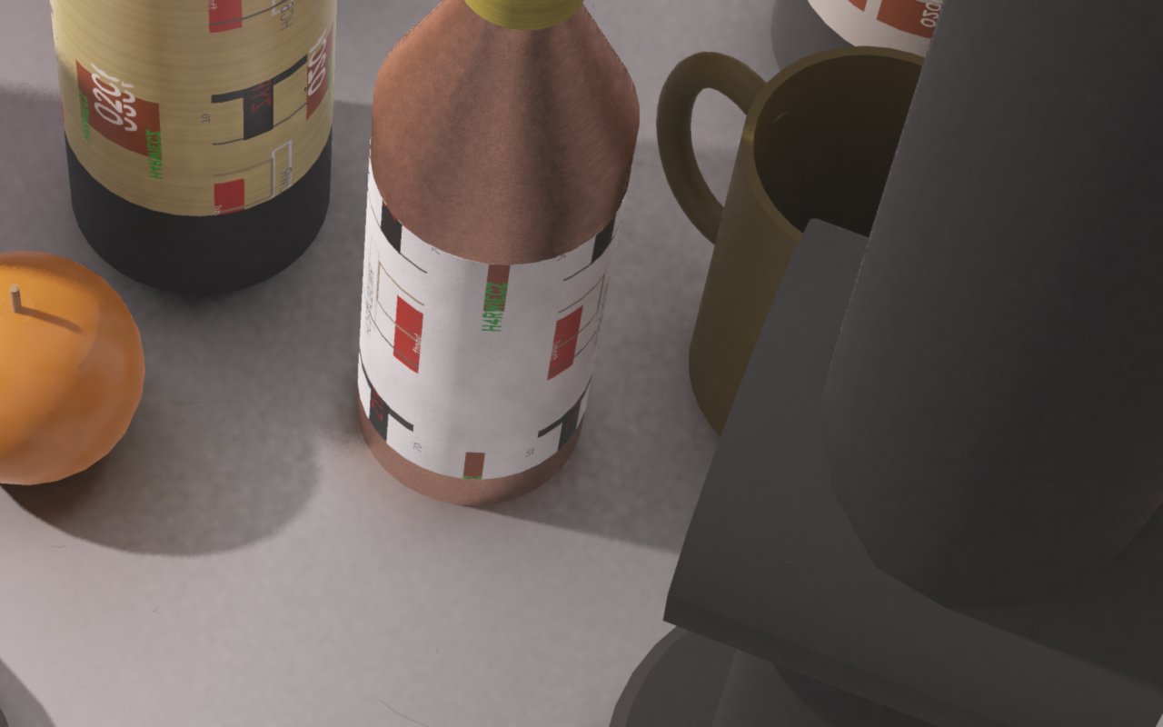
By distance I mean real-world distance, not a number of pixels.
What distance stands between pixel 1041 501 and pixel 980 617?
2.25 inches

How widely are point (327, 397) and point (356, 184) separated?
0.245 feet

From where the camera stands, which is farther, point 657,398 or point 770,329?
point 657,398

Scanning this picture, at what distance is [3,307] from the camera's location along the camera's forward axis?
2.342 feet

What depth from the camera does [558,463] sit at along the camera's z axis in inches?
30.17

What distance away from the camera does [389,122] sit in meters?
0.65

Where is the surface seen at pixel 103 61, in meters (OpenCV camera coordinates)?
(-0.123, -0.078, 0.708)

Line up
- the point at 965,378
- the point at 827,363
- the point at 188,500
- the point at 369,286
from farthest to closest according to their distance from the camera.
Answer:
1. the point at 188,500
2. the point at 369,286
3. the point at 827,363
4. the point at 965,378

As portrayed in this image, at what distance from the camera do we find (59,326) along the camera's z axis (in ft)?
2.34

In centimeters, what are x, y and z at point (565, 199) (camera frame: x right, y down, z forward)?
(-0.4, -3.9, 64.5)

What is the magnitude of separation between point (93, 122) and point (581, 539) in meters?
0.17

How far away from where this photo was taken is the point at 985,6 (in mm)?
374

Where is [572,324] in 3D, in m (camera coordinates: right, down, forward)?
(-0.002, -0.010, 0.699)

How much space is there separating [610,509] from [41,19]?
0.776 feet

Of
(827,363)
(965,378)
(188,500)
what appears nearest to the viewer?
(965,378)

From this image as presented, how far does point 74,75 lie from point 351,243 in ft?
0.36

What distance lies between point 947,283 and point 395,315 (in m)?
0.29

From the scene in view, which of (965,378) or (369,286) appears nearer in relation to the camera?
(965,378)

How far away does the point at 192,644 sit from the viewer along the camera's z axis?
732 mm

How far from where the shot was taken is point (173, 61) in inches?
27.49

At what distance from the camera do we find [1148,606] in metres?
0.52

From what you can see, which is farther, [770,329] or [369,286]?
[369,286]

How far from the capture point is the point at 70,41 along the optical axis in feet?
2.35
